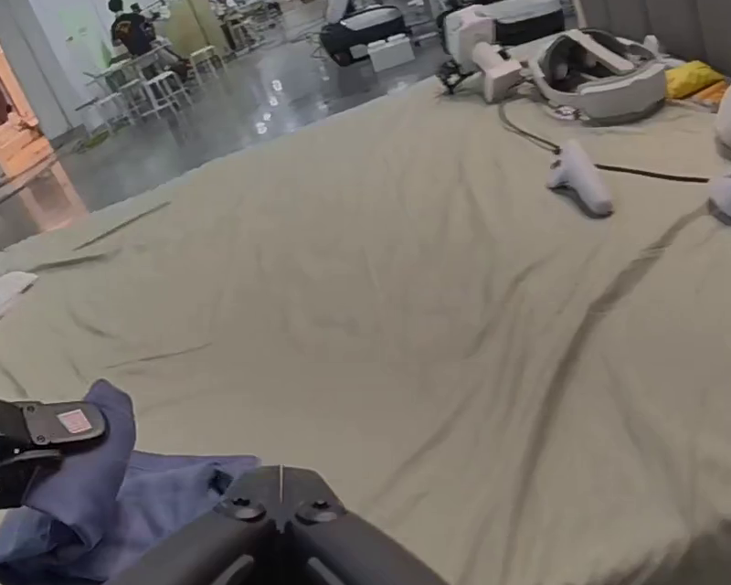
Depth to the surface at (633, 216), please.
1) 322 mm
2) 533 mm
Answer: 2
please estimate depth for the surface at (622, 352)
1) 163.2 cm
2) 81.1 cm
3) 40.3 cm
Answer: 3
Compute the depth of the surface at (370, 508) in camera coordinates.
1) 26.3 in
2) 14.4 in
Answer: 2
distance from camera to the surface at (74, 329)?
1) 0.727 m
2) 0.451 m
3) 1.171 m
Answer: 1
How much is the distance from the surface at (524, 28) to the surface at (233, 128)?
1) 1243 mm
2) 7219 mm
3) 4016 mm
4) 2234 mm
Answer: 4
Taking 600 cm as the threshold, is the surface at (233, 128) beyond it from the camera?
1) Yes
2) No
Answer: 2
